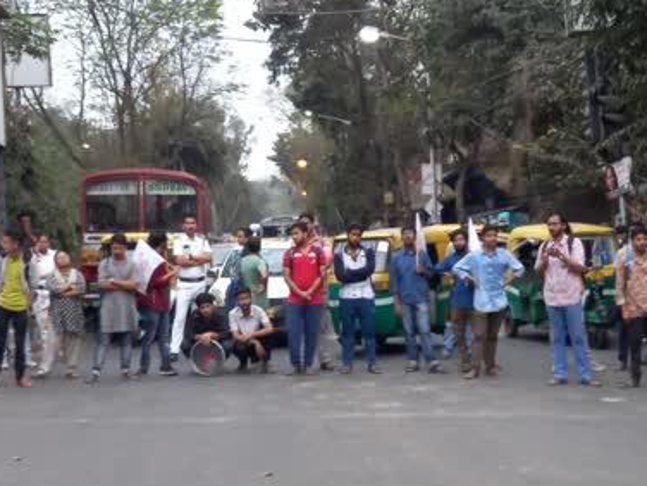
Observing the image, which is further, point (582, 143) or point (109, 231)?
point (582, 143)

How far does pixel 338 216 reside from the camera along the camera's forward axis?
57185 mm

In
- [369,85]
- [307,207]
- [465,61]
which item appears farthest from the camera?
[307,207]

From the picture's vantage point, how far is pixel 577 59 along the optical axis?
93.8 ft

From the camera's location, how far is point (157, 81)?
45232mm

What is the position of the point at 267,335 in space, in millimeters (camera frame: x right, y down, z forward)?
(-681, 1119, 14721)

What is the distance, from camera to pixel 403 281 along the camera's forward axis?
14405 millimetres

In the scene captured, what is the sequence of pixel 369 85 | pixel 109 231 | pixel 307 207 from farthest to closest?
1. pixel 307 207
2. pixel 369 85
3. pixel 109 231

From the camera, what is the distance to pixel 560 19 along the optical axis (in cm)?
3238

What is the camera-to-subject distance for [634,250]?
13051 millimetres

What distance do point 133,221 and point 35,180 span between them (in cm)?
1068

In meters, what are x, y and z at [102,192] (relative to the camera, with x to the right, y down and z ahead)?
(-4.46, -1.03, 24.35)

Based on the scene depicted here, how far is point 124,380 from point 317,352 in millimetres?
2408

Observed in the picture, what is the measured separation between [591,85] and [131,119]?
1075 inches

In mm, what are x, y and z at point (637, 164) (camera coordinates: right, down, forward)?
(6540, -1620, 25927)

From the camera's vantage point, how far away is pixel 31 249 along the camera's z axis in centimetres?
1423

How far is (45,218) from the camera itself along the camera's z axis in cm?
3430

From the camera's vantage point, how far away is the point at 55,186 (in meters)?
38.4

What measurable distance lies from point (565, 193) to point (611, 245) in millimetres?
16082

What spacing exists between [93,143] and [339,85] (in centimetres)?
1460

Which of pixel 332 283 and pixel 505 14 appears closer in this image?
pixel 332 283

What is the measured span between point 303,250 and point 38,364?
3.88 meters
